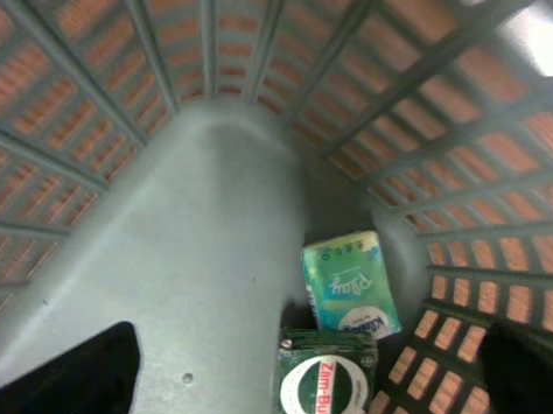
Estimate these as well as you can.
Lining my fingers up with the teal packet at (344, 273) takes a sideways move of 2.7 cm to the right.
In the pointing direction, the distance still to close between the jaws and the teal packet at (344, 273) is 14.4 cm.
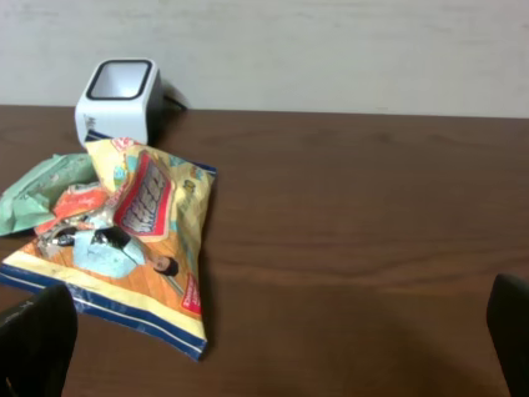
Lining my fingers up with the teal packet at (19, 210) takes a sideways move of 22.2 cm to the left.
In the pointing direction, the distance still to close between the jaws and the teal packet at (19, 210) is 22.9 cm.
